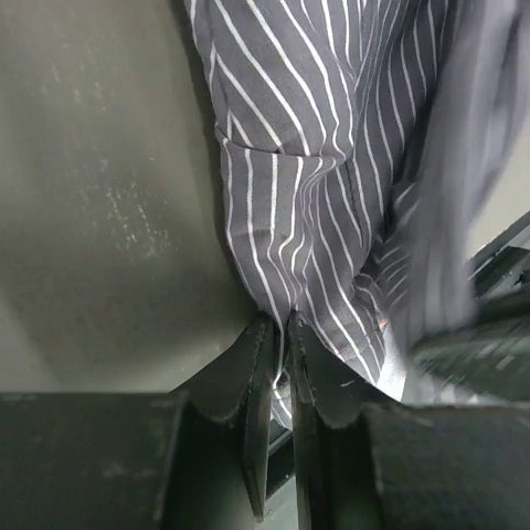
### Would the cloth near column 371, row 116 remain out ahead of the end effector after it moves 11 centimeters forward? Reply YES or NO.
NO

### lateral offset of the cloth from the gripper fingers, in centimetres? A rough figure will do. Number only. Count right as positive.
3

